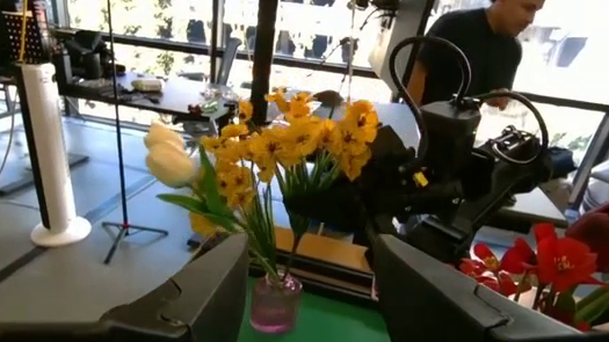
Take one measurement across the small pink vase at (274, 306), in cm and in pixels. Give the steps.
True span: about 8.8 cm
Edges: (270, 332), (280, 271)
Apparent span = sqrt((280 - 270)^2 + (332 - 271)^2) = 62 px
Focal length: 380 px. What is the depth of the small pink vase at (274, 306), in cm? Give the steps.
Depth = focal length * true span / apparent span = 380 * 8.8 / 62 = 53.9 cm
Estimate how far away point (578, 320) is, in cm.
21.5
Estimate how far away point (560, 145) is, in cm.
287.4
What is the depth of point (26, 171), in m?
2.615
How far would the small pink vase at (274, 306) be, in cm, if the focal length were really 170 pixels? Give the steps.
Depth = focal length * true span / apparent span = 170 * 8.8 / 62 = 24.1 cm
